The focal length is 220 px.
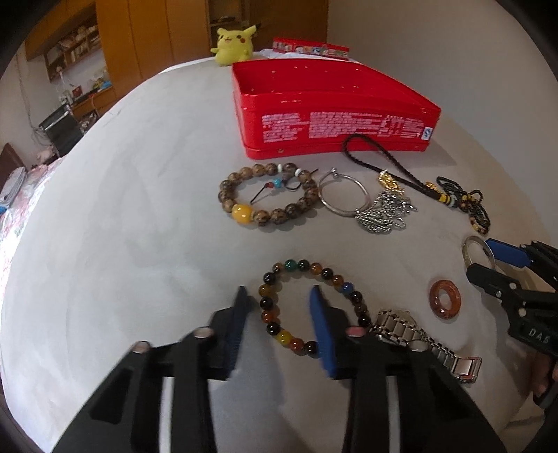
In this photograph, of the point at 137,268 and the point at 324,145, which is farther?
the point at 324,145

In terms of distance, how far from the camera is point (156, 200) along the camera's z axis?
0.551 feet

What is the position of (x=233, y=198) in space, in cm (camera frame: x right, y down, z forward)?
(-3.6, -3.0, 16.6)

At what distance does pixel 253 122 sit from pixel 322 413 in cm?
21.3

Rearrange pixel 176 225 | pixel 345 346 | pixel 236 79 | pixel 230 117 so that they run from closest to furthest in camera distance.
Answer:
pixel 345 346
pixel 176 225
pixel 236 79
pixel 230 117

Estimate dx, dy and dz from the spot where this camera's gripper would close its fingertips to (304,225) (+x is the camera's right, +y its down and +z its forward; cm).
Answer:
(1.8, -4.3, 2.1)

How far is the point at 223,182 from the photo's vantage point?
165 millimetres

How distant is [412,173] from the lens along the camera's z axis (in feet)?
0.636

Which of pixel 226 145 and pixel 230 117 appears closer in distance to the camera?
pixel 226 145

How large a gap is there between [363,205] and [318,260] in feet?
0.212

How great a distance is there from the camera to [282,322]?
113 millimetres

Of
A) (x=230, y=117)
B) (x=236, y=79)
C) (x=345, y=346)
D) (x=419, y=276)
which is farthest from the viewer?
(x=230, y=117)

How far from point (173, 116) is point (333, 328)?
36.3 centimetres

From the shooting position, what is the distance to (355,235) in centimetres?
14.6

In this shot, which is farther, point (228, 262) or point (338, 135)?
point (338, 135)

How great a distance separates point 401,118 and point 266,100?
15.0cm

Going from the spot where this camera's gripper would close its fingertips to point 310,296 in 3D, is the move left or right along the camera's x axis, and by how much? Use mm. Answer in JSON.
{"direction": "right", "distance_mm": 18}

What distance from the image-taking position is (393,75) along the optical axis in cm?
106.1

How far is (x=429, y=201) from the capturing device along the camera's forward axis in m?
0.170

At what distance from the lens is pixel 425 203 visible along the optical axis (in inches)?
6.59

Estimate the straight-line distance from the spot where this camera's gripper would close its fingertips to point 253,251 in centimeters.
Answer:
3.1

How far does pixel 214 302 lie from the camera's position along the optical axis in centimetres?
11.9

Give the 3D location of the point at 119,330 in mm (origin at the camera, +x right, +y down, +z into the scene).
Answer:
(-106, 62, 103)

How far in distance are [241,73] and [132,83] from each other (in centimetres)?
215.1

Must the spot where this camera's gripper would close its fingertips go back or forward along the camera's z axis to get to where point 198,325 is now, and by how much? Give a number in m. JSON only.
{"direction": "back", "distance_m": 0.020}

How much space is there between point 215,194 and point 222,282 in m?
0.079

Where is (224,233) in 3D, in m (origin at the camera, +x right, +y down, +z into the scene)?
(-0.038, -0.002, 0.147)
